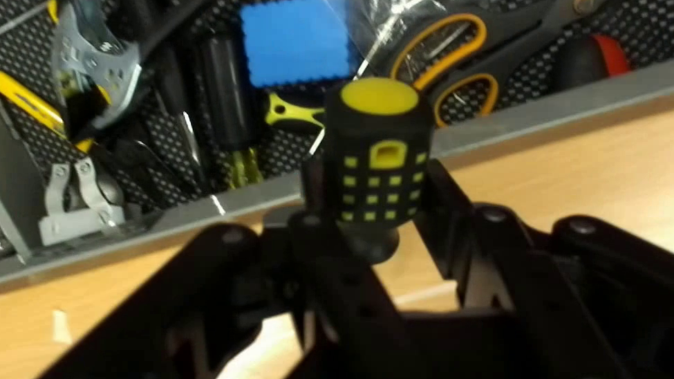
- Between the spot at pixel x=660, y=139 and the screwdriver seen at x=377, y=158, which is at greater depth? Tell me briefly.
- Probably the spot at pixel x=660, y=139.
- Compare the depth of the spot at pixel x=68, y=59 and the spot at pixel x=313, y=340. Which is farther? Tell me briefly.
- That's the spot at pixel x=68, y=59.
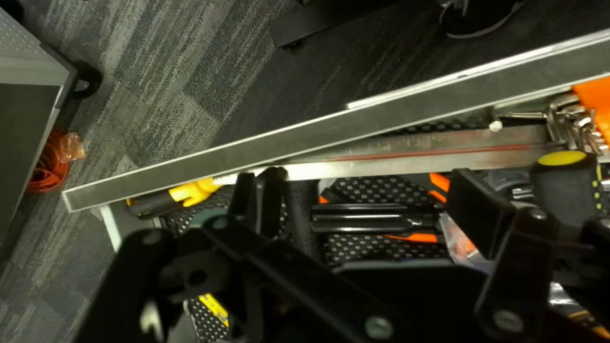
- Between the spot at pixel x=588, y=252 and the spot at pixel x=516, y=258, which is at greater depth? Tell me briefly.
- Probably the spot at pixel x=588, y=252.
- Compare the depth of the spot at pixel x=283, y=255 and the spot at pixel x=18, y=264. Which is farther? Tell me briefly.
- That's the spot at pixel x=18, y=264.
